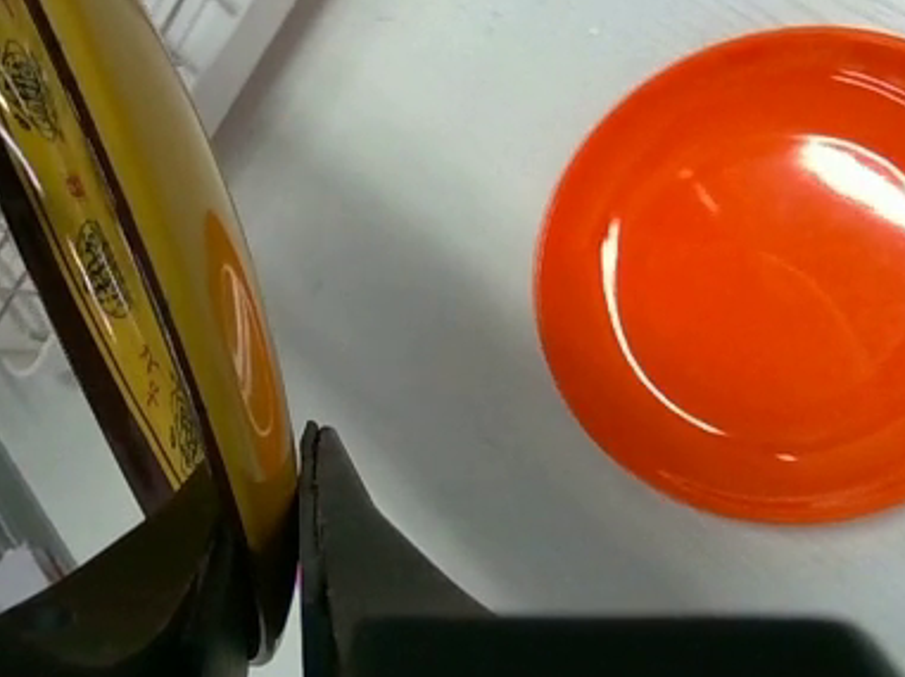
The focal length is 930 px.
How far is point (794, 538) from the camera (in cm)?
28.8
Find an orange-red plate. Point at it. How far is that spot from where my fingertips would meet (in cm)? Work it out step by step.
Where the fingertips would meet: at (284, 445), depth: about 14.9 cm
Orange-red plate: at (806, 269), depth: about 28.7 cm
Ahead = object depth - fingertip depth = 28.7 - 14.9 = 13.8 cm
Right of the fingertips: about 15.6 cm
Down from the fingertips: about -3.9 cm
Straight-line distance = sqrt(ahead^2 + right^2 + down^2) = sqrt(13.8^2 + 15.6^2 + (-3.9)^2) = 21.2 cm
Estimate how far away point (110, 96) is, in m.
0.09
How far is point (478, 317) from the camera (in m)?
0.36
